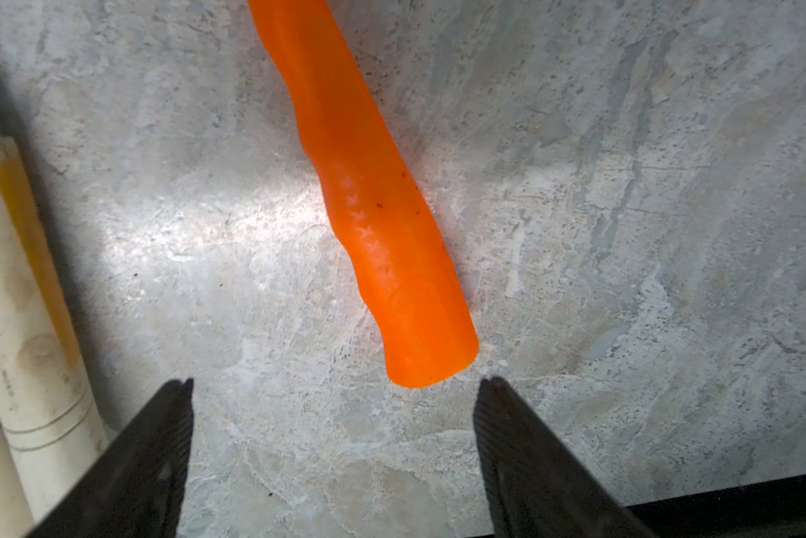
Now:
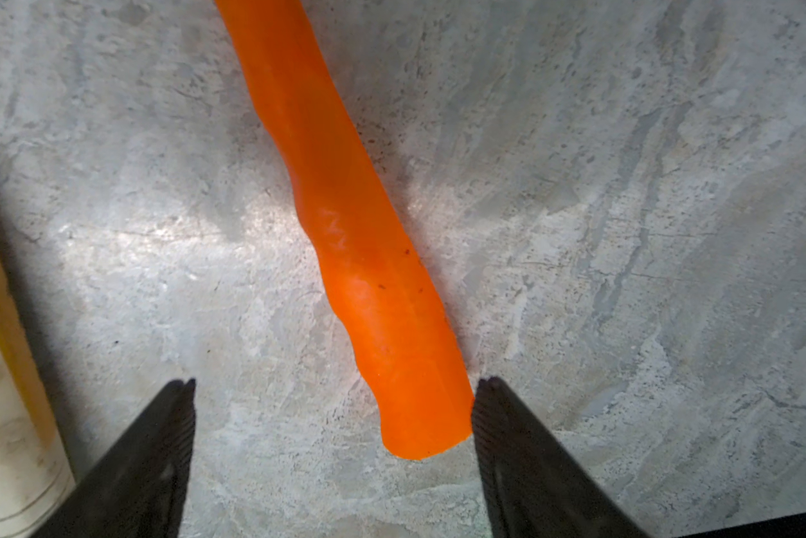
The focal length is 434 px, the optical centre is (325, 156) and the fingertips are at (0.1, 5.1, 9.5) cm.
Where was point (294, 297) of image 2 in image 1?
[300, 230]
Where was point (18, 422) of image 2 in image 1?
[47, 338]
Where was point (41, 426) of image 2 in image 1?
[67, 346]
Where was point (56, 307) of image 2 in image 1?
[81, 239]
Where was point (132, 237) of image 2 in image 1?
[149, 169]
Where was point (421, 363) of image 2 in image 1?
[422, 289]
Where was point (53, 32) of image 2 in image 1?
out of view
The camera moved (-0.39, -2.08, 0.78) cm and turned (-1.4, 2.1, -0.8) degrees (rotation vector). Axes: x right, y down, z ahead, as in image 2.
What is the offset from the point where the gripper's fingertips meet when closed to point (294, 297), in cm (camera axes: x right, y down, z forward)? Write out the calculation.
In image 1: (300, 230)
Lens distortion: small
Corrected for the turn = (300, 230) rotated by (1.4, -2.1, 0.8) degrees = (283, 219)
Parallax in y = 219 - 297 = -78 px
Pixels from centre = 219 - 156 = 63 px
Depth = (focal length × move down - pixels from centre × move ahead) / parallax = (434 × (-2.08) - 63 × 0.78) / (-78) = (-902.72 - 49.14) / (-78) = -951.86 / (-78) = 12.2 cm
Right of the camera ≈ -0.9 cm
Down from the camera ≈ 3.7 cm
From the fingertips = (right, down, depth) - fingertips = (-0.9, 3.7, 12.2) - (0.1, 5.1, 9.5) = (-1.0, -1.4, 2.7) cm
Between the fingers? no
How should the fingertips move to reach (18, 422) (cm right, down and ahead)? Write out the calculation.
In image 1: (47, 338)
Lens distortion: small
Corrected for the turn = (47, 338) rotated by (1.4, -2.1, 0.8) degrees = (24, 326)
Parallax in y = 326 - 422 = -96 px
Pixels from centre = 326 - 156 = 170 px
Depth = (focal length × move down - pixels from centre × move ahead) / parallax = (434 × (-2.08) - 170 × 0.78) / (-96) = (-902.72 - 132.6) / (-96) = -1035.32 / (-96) = 10.8 cm
Right of the camera ≈ -7.7 cm
Down from the camera ≈ 6.2 cm
From the fingertips = (right, down, depth) - fingertips = (-7.7, 6.2, 10.8) - (0.1, 5.1, 9.5) = (-7.8, 1.1, 1.3) cm
Between the fingers? no
